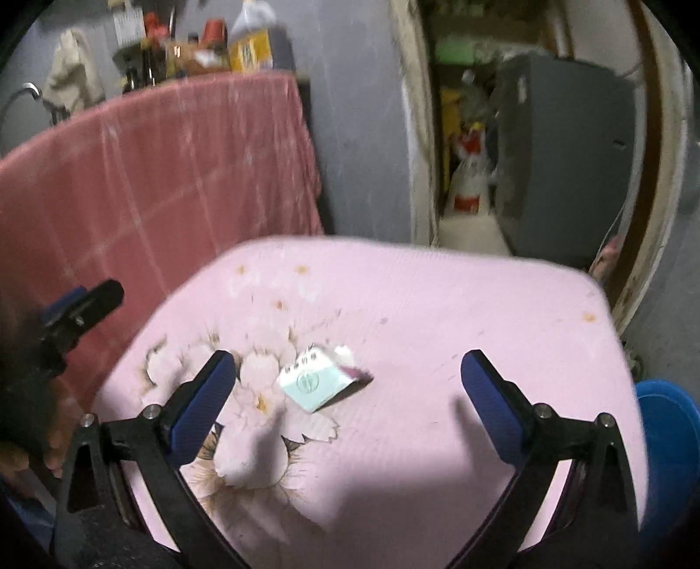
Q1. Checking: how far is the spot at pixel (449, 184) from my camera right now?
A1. 1368 millimetres

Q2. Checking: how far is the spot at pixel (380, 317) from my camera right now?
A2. 212 millimetres

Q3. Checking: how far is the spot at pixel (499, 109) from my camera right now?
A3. 921 millimetres

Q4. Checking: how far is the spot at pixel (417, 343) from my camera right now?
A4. 183 millimetres

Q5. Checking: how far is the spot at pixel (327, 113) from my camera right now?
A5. 525 millimetres

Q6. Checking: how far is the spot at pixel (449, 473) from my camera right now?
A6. 102 millimetres

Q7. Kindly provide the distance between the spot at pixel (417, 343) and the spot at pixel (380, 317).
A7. 40 millimetres

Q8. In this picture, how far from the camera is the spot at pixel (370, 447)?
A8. 122 millimetres

